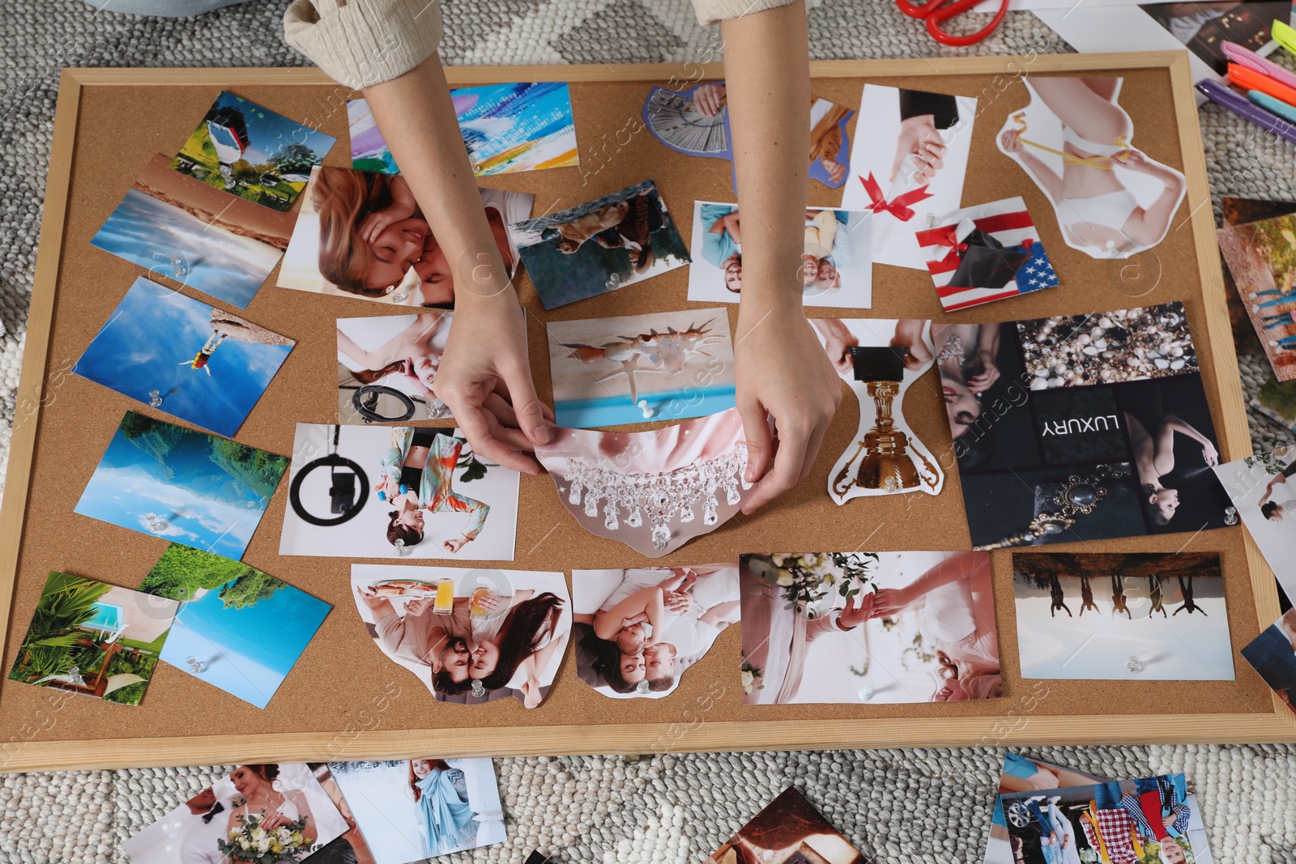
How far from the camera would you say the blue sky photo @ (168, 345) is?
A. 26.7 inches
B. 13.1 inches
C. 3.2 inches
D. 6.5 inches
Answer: A. 26.7 inches
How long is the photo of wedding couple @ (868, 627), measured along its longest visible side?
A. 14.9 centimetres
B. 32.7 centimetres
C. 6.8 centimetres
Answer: A. 14.9 centimetres
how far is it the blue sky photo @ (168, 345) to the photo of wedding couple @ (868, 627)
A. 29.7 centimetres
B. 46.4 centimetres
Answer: B. 46.4 centimetres
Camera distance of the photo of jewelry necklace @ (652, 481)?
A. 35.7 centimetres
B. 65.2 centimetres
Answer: B. 65.2 centimetres
